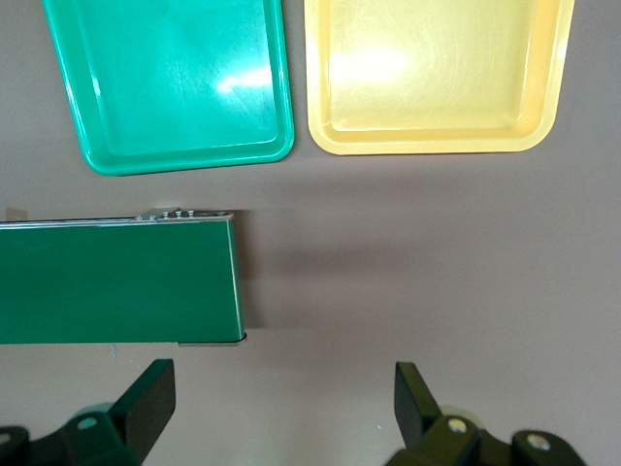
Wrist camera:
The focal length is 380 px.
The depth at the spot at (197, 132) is 0.449 m.
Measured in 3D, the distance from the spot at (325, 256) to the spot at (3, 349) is 0.507 m.
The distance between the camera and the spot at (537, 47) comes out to 0.397 m.
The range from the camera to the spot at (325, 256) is 0.486 m.
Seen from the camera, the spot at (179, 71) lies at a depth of 0.430 m.
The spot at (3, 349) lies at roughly 0.559 m from the camera.
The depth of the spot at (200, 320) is 0.446 m.
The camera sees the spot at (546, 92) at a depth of 0.397 m.
